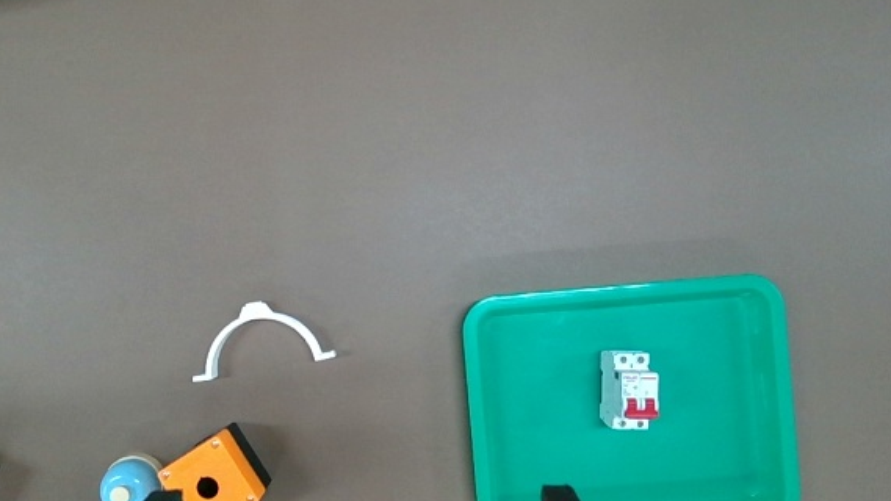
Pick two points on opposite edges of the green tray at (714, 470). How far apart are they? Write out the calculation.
Physical span ≈ 33.4 cm
Edge pixels: (472, 425), (792, 399)
Span in the image = sqrt((792 - 472)^2 + (425 - 399)^2) = 321 px
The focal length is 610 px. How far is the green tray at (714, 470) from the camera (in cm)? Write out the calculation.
Distance = focal length * physical span / span in the image = 610 * 33.4 / 321 = 63.5 cm
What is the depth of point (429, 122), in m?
0.65
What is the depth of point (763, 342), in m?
0.64
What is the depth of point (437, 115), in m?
0.65
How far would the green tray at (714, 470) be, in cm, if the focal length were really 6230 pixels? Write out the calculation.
Distance = focal length * physical span / span in the image = 6230 * 33.4 / 321 = 648.2 cm
